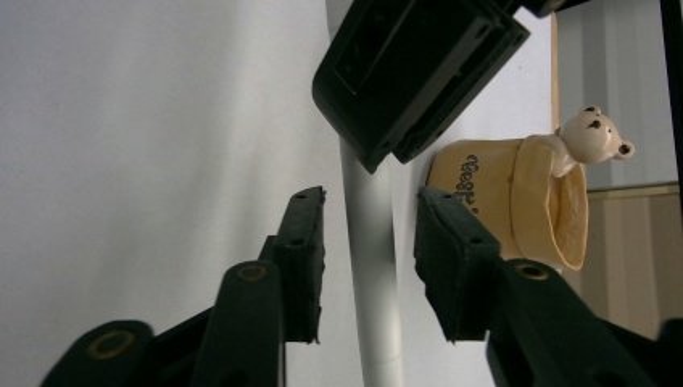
1. Would you say the spot at <39, 129> is behind the spot at <316, 253>, depth-wise, from the camera's view?
Yes.
2. Depth reading at the spot at <601, 229> in centimetres? Number only.
126.2
3. What's the distance from my viewpoint to the spot at <108, 286> in centimetres? Number only.
11.3
4. At what distance from the camera does the spot at <50, 29> appear in centimetres? Number only.
11.0
5. depth of the spot at <58, 324>
Report lengths in centimetres. Number only.
10.4
